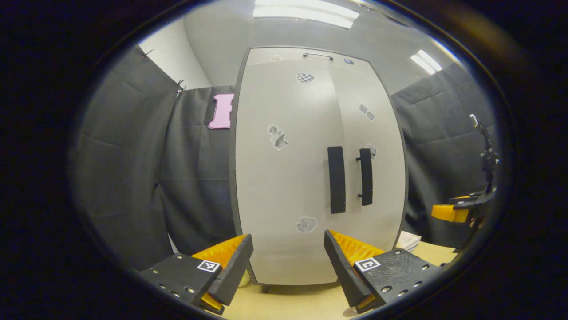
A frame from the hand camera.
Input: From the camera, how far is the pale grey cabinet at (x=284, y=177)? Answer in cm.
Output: 30.6 centimeters
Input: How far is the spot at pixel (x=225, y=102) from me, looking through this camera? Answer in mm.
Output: 974 millimeters
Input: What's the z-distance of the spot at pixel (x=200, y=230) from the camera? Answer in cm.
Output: 70.3 centimeters
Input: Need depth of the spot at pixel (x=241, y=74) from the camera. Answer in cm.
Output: 36.2 centimeters
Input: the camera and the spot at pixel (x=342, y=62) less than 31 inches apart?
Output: yes
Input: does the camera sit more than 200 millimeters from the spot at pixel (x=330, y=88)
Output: yes
